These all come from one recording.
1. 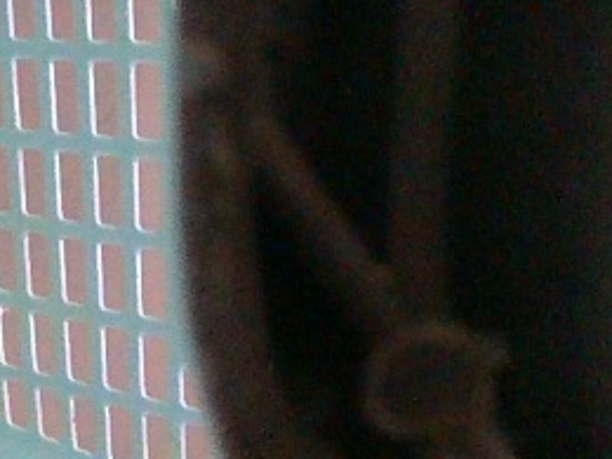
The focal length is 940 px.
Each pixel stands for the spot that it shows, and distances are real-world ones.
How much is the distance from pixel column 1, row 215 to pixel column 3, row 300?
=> About 0.030 meters.
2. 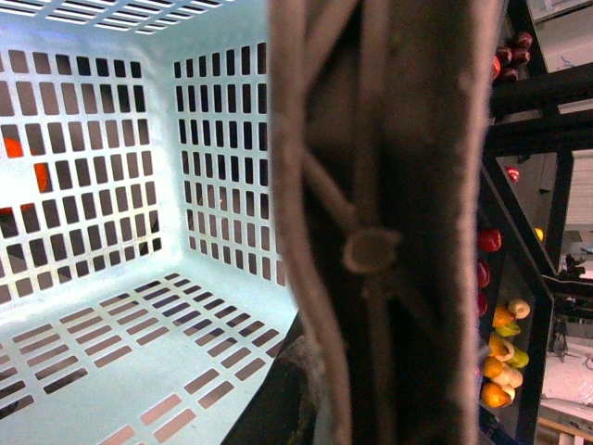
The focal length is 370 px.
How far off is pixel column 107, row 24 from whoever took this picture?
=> About 0.251 meters.
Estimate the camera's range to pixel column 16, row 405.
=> About 0.219 meters.
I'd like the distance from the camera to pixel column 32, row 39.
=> About 0.242 meters.
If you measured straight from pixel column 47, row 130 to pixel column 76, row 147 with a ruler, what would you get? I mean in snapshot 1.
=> About 0.011 meters.
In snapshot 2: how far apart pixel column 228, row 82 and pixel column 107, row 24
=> About 0.088 meters.
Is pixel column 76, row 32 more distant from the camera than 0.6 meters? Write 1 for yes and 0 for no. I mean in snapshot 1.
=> 0
